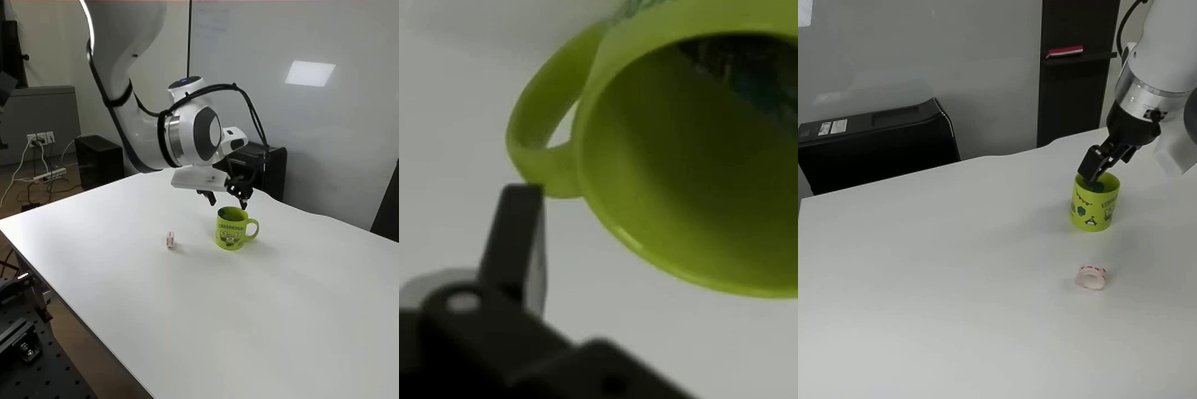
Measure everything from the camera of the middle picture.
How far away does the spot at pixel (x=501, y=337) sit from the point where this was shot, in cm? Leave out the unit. 11.1
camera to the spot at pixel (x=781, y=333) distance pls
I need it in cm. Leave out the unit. 39.3
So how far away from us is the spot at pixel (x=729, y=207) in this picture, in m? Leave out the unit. 0.224
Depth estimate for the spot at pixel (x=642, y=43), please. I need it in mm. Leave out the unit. 175
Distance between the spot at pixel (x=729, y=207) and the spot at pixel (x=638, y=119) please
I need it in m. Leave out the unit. 0.032
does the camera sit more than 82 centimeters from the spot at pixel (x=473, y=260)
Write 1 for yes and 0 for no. 0
